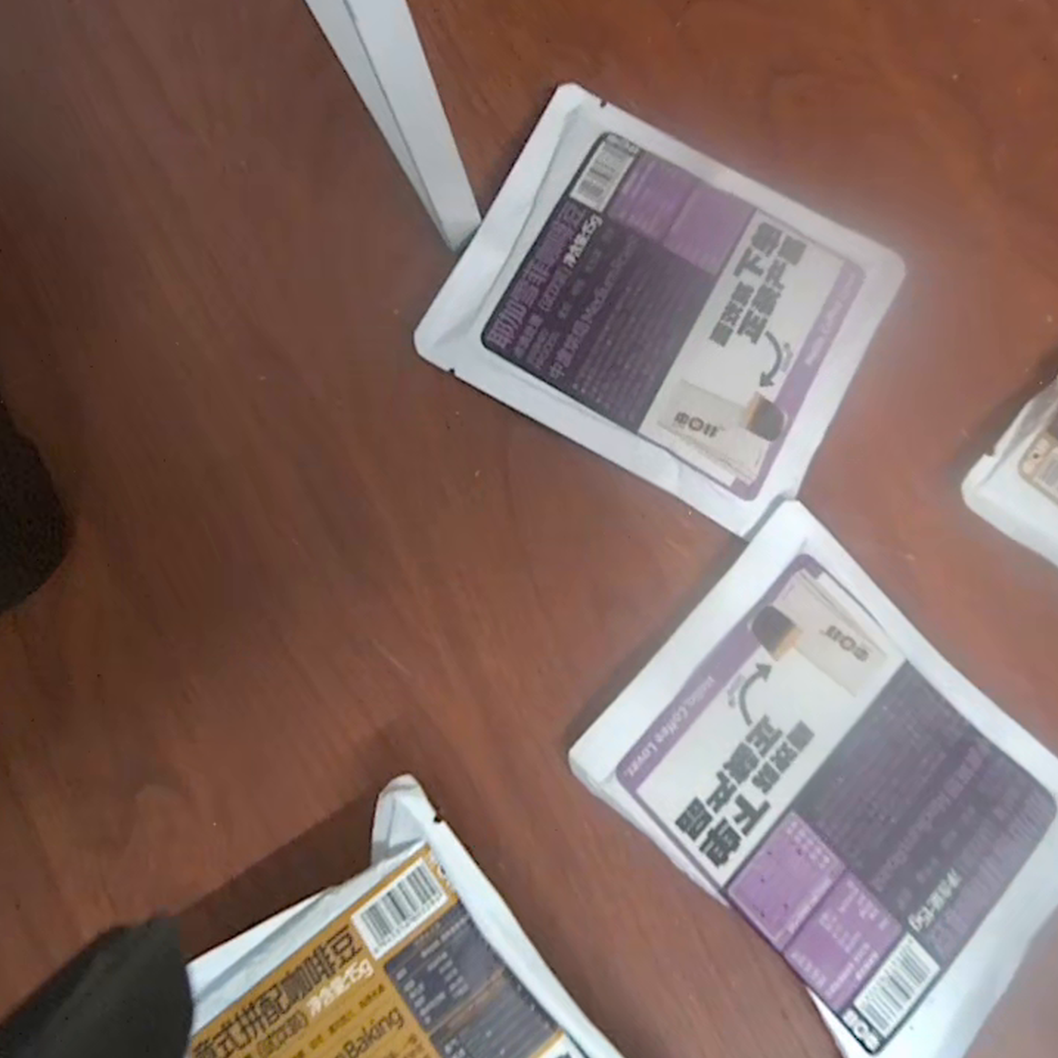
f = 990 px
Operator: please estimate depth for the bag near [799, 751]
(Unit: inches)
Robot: about 10.6 inches
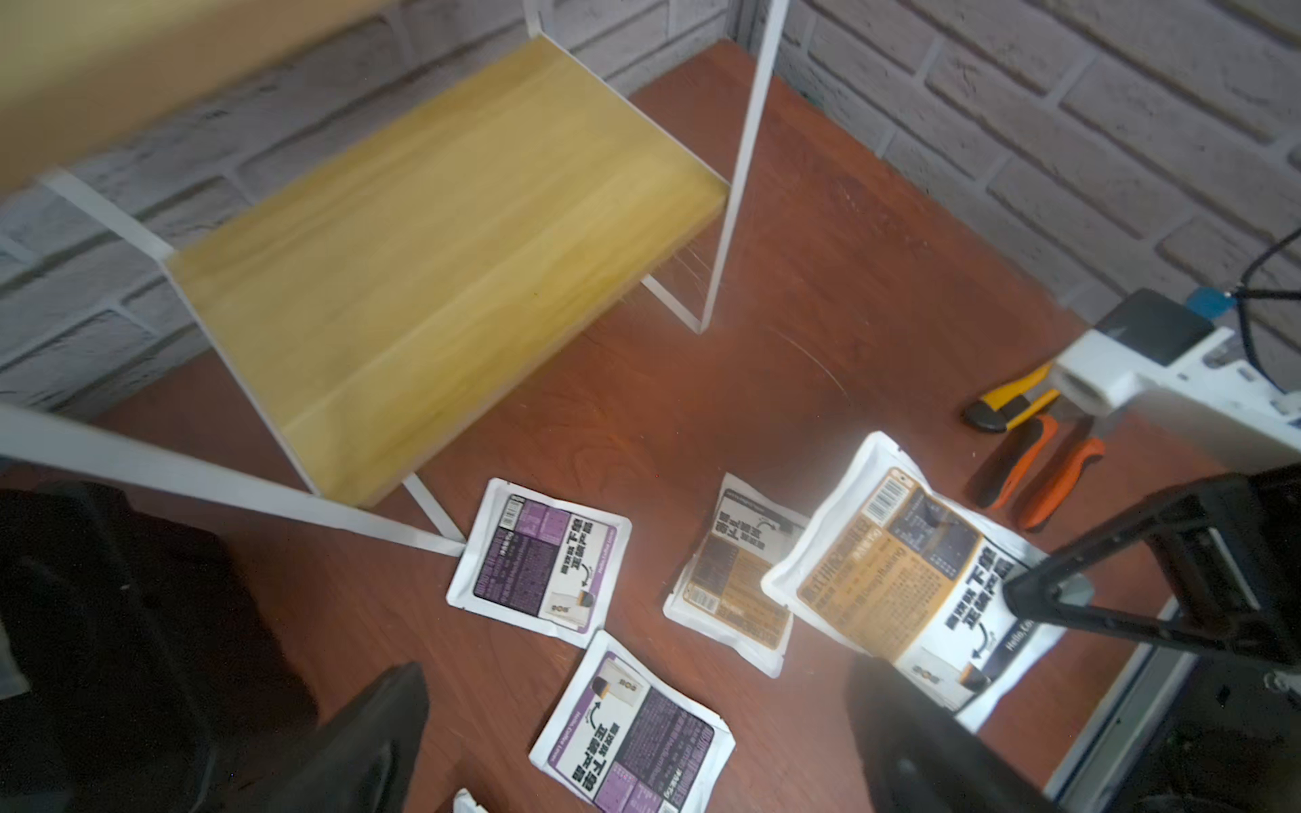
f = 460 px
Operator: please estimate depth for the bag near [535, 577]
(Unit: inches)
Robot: about 14.1 inches
